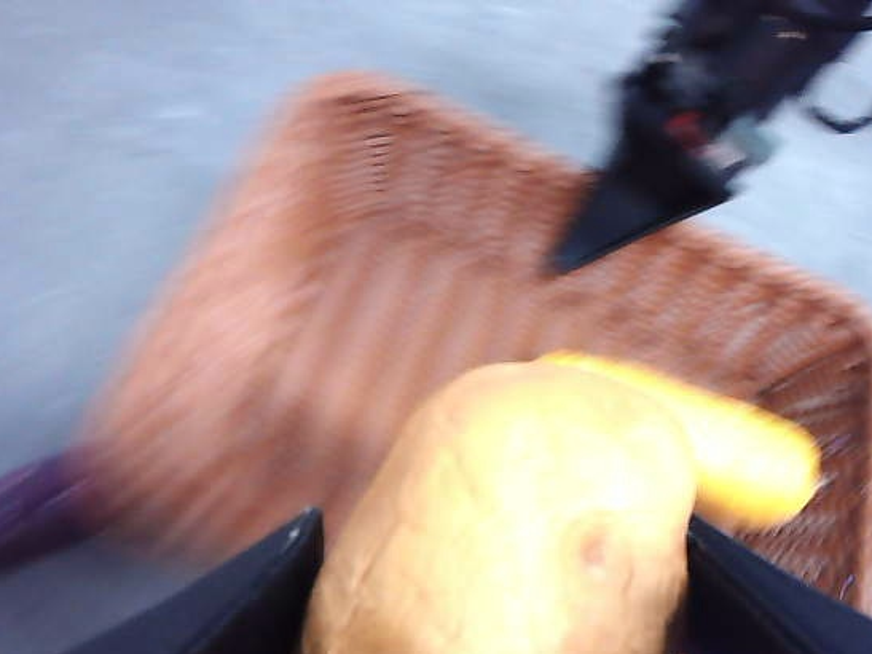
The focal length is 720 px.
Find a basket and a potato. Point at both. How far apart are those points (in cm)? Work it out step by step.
Basket: at (370, 263), depth ~ 42.1 cm
Potato: at (494, 610), depth ~ 9.9 cm
Offset in the image plane ~ 12.3 cm
Depth offset = 42.1 - 9.9 = 32.2 cm
Total distance = sqrt(offset in the image plane**2 + depth offset**2) = sqrt(12.3**2 + 32.2**2) = 34.5 cm
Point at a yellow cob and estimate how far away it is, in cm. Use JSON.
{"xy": [756, 458], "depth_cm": 29.9}
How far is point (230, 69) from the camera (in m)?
0.528
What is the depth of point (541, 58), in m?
0.569
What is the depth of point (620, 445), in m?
0.112
